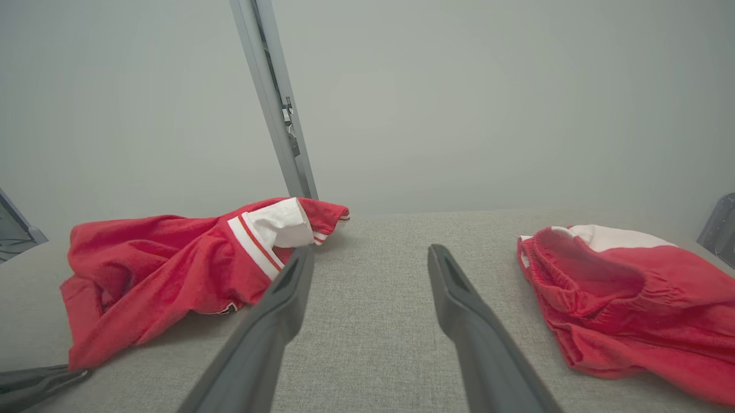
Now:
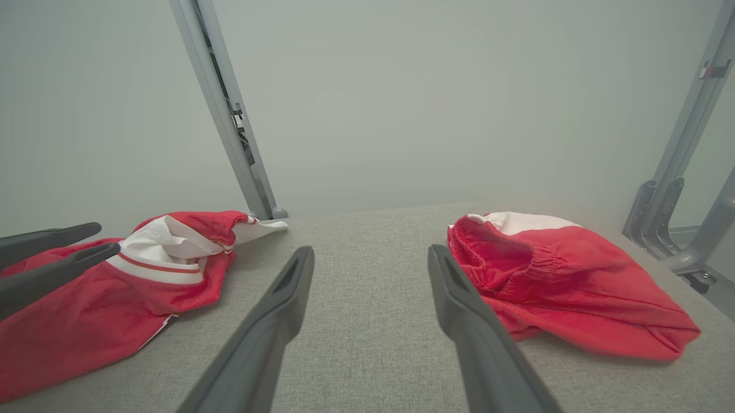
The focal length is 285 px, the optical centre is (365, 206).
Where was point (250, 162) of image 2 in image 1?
[295, 153]
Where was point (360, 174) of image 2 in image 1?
[406, 173]
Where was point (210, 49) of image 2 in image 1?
[265, 46]
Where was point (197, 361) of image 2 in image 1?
hidden
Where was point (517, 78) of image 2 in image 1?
[588, 74]
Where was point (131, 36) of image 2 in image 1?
[188, 29]
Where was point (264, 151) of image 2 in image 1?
[310, 146]
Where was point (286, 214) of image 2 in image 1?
hidden
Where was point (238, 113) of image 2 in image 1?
[286, 107]
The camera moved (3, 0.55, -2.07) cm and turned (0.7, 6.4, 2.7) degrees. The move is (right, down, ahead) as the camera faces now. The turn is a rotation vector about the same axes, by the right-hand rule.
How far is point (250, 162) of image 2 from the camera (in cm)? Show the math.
Same point in image 1: (295, 153)
Lens distortion: small
Without the rotation = (295, 153) rotated by (-0.7, -6.4, -2.7) degrees = (258, 159)
Shift in x = 258 - 250 = 8 px, too small to triangulate
Estimated depth ≈ 68.1 cm
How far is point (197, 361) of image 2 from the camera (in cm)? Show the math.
Same point in image 1: hidden, so can't triangulate
Estimated depth ≈ 21.9 cm
